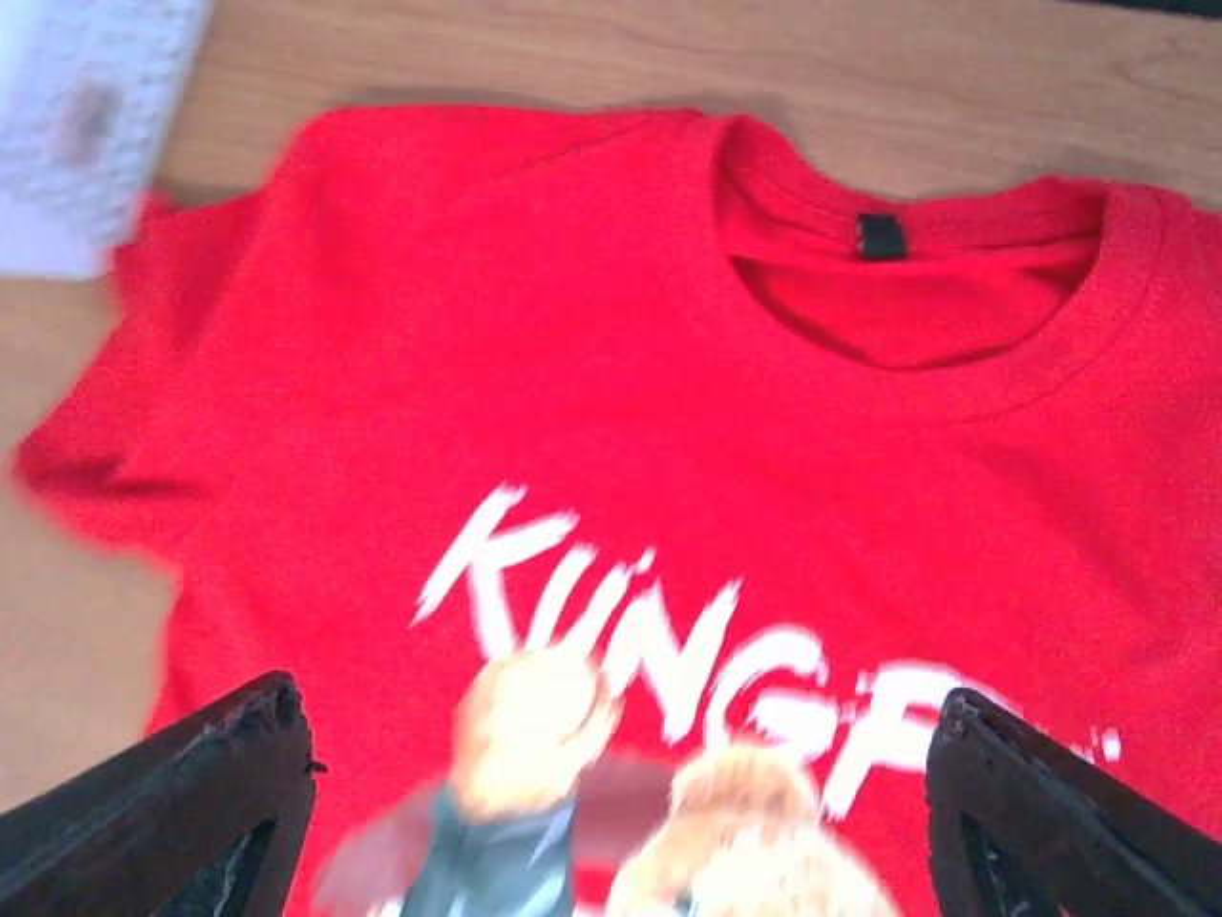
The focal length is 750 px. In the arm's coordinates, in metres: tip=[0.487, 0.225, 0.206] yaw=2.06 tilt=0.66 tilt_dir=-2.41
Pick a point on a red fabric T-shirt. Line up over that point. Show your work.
Red fabric T-shirt: at (503, 381)
Going straight down, the gripper lands at: (717, 617)
Error right in the picture ≈ -0.080 m
Error up in the picture ≈ 0.090 m
Picture right, in the arm's axes = (cos(yaw), sin(yaw)) = (cos(2.06), sin(2.06)) = (-0.470, 0.883)
Picture up, in the arm's axes = (-sin(yaw), cos(yaw)) = (-0.883, -0.470)
Move = error right × picture right + error up × picture up = -0.080 × (-0.470, 0.883) + 0.090 × (-0.883, -0.470) = (-0.042, -0.113) m
New position = tip + move = (0.487, 0.225) + (-0.042, -0.113) = (0.445, 0.112) m
Distance to move = √((-0.042)² + (-0.113)²) = 0.121 m
Lined up before moving (within 0.02 m)? 0.121 ≥ 0.02, so no
